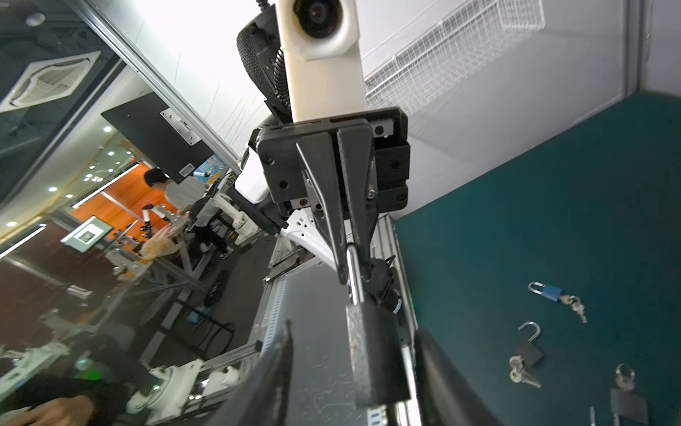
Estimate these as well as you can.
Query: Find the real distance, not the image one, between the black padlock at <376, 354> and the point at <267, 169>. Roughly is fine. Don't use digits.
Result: One hundred twenty-two millimetres
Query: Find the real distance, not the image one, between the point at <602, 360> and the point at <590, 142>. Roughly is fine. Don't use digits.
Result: Four hundred ninety-three millimetres
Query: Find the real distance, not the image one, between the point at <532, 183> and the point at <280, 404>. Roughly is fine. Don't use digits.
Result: Seven hundred twenty-six millimetres
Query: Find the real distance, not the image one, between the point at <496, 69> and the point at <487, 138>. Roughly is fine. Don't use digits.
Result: One hundred seventy-three millimetres
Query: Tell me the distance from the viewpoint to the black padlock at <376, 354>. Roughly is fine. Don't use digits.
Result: Seventy-nine millimetres
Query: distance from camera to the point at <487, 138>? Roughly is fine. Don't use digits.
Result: Seven hundred nine millimetres
